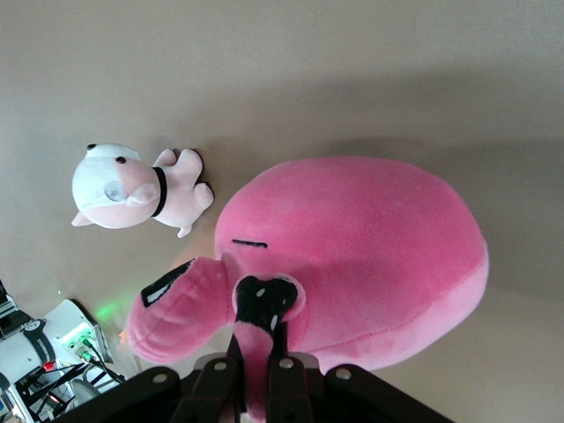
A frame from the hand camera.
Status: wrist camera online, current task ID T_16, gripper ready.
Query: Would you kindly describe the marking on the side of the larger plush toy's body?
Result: A short, dark line
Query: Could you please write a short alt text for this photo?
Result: Two soft plush toys lie on a plain, light surface in front of a black gripper.
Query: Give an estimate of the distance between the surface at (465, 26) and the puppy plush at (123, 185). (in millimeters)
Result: 399 millimeters
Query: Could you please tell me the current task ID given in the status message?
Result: T_16
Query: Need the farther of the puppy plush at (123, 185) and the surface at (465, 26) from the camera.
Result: the puppy plush at (123, 185)
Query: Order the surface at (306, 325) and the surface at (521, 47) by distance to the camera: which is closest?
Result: the surface at (306, 325)
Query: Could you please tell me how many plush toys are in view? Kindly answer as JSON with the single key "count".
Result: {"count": 2}
